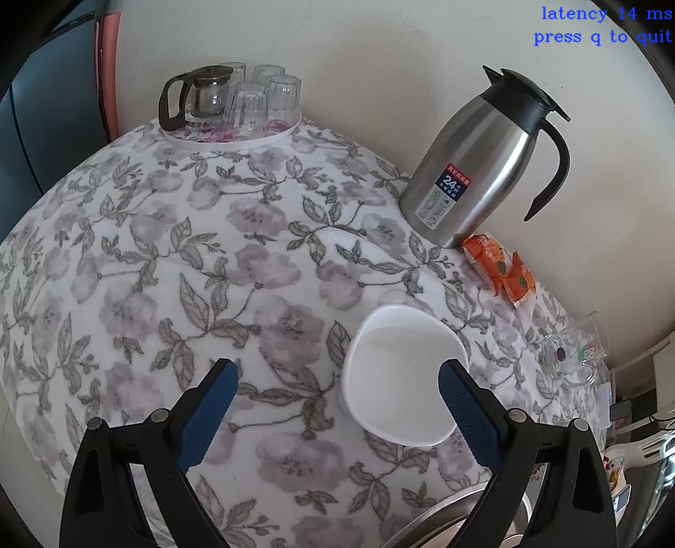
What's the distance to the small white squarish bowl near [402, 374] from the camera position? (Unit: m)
0.241 metres

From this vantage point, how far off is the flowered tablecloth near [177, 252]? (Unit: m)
0.234 metres

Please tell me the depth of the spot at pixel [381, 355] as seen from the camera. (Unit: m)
0.244 metres

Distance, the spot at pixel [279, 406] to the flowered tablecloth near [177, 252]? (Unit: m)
0.186 metres

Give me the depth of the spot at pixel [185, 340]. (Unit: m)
0.200 metres

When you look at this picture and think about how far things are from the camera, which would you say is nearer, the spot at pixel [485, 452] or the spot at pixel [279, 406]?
The spot at pixel [485, 452]

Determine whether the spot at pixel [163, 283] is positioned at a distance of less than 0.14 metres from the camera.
No

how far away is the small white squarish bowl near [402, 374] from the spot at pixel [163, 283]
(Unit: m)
0.255 metres

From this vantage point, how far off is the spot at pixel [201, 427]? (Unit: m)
0.071 metres

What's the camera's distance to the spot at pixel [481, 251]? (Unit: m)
0.323 metres

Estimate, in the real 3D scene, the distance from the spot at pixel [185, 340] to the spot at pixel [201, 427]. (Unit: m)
0.156 metres

